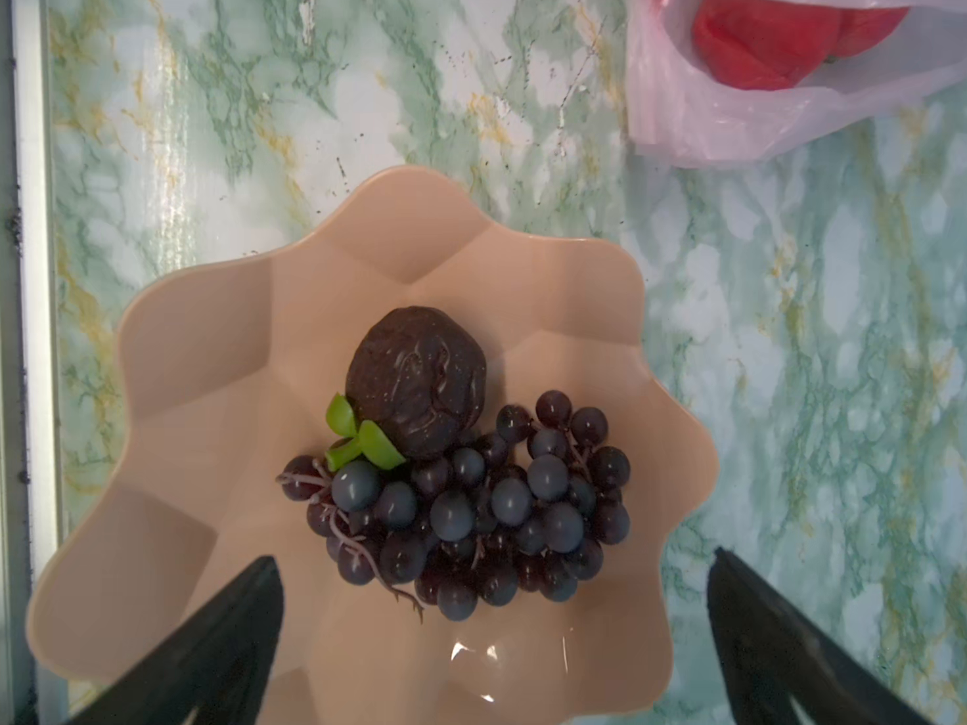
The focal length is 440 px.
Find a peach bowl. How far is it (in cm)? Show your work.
Location: (237, 336)
Endpoints: (125, 390), (666, 537)
Span in pixels = √((666 - 125)² + (537 - 390)²) = 561 px
Real span ≈ 23.0 cm
Depth = focal length × real span / span in pixels = 440 × 23.0 / 561 = 18.0 cm
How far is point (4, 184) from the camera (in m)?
0.18
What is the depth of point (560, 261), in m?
0.20
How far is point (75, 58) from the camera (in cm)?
18.8
